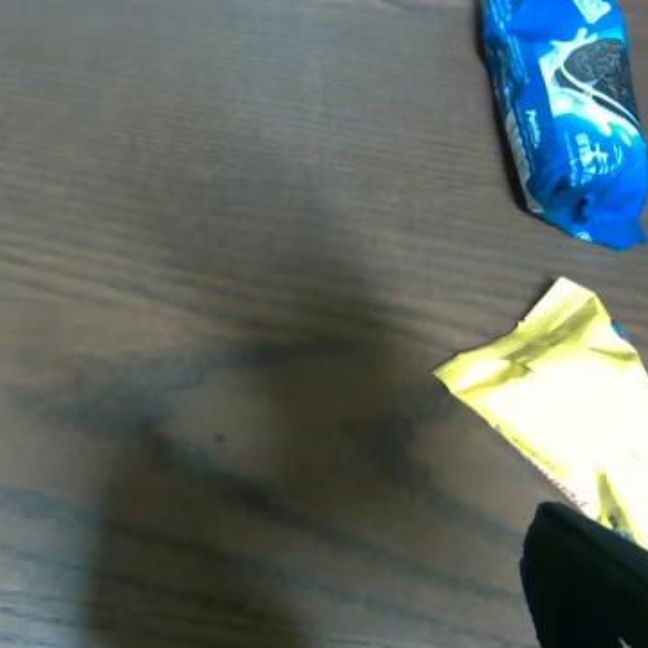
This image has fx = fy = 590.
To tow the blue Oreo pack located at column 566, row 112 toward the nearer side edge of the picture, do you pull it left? No.
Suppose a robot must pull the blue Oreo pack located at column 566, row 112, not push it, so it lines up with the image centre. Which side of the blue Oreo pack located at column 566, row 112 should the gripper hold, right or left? Left.
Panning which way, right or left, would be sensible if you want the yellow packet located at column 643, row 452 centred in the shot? Right.
